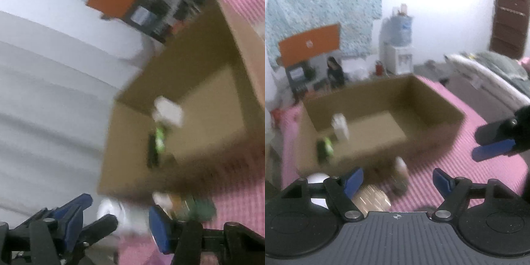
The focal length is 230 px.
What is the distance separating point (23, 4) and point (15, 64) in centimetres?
42.1

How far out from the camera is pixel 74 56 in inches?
55.86

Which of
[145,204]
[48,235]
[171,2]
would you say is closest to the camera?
[48,235]

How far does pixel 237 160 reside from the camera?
188 millimetres

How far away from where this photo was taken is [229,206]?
24.0 centimetres

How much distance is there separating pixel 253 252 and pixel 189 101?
0.361m

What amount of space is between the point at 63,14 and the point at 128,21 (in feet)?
1.861

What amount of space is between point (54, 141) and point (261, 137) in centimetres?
127.6

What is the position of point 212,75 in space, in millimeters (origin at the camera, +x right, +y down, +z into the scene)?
(138, -99, 366)

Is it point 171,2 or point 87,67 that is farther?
point 87,67

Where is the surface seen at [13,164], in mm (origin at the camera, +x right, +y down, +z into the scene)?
(-659, 168, 1116)

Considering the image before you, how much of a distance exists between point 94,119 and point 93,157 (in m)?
0.244

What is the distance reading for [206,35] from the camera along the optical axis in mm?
304

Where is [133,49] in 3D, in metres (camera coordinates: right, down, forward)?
(0.014, -0.599, 1.564)

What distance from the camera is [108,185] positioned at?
0.367m

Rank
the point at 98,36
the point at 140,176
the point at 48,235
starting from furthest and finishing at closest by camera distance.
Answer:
the point at 98,36
the point at 140,176
the point at 48,235

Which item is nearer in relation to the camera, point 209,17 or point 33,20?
point 209,17

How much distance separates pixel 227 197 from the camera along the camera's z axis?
24.7cm

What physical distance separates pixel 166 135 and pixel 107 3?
87.0cm

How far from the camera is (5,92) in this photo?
118.7 cm

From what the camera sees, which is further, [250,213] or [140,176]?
[140,176]

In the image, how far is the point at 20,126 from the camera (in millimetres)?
1201

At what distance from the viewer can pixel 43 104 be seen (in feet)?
4.261
